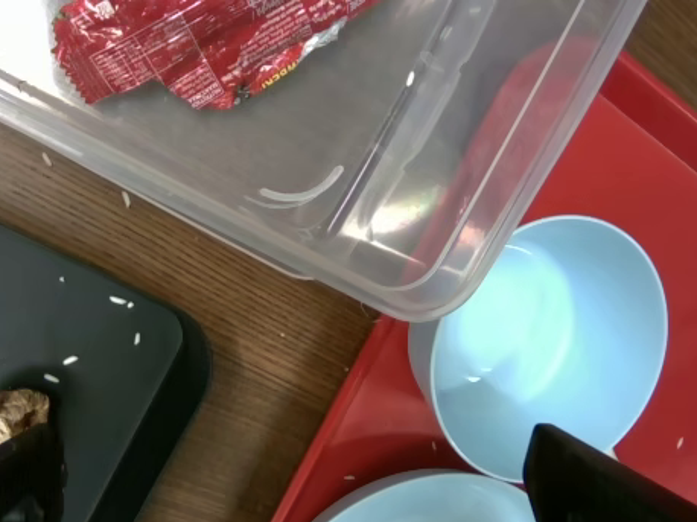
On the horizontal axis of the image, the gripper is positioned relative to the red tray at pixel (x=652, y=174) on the left.
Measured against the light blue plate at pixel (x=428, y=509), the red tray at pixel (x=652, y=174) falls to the right in the image.
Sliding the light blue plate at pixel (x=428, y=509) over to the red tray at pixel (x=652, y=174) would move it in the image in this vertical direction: up.
